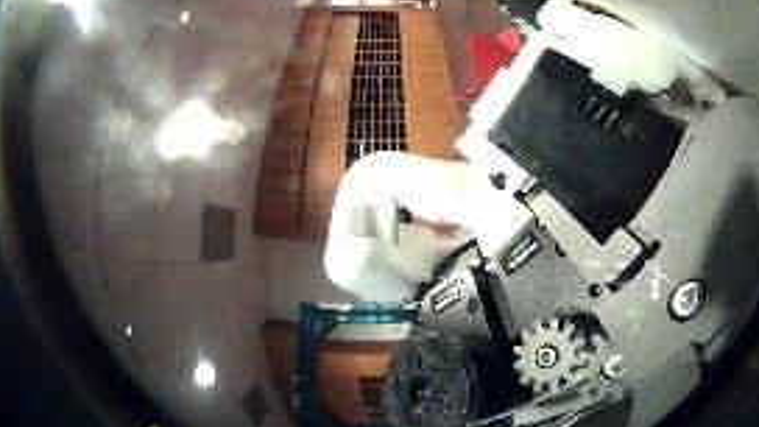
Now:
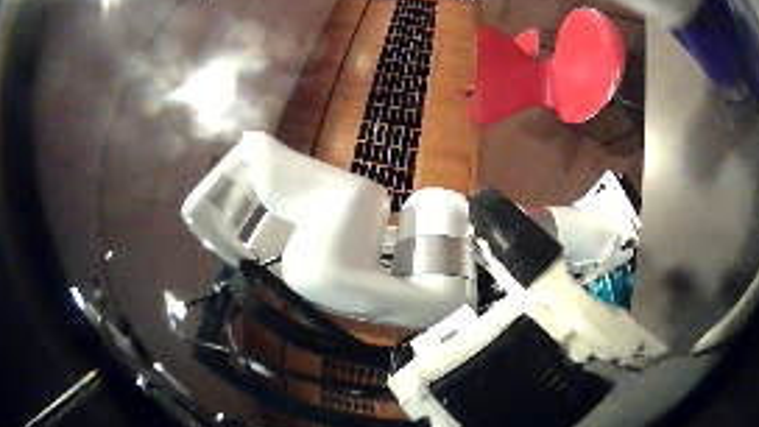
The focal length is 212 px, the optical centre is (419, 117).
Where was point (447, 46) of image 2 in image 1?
[416, 55]
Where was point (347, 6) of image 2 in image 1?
[311, 29]
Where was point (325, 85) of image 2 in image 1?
[301, 111]
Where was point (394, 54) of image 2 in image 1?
[366, 70]
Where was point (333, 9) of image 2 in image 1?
[298, 33]
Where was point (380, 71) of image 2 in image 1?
[355, 88]
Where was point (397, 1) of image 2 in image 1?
[359, 17]
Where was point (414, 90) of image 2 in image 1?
[392, 103]
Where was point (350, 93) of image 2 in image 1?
[327, 115]
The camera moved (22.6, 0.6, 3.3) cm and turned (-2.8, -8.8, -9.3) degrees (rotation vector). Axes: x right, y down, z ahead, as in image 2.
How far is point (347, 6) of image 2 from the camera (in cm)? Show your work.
In image 1: (311, 29)
Lens distortion: too large to triangulate
Depth ≈ 392.9 cm
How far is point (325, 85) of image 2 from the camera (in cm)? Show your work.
In image 1: (301, 111)
Lens distortion: too large to triangulate
Depth ≈ 330.8 cm
